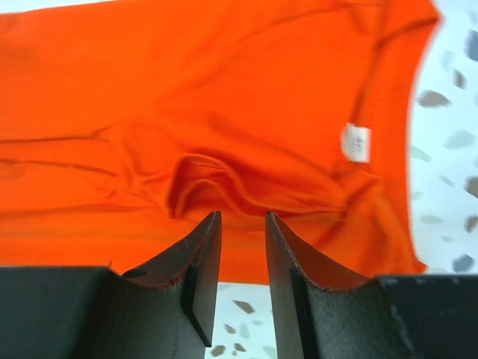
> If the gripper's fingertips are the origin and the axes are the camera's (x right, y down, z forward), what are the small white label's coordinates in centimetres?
[8.3, -5.2, 6.5]
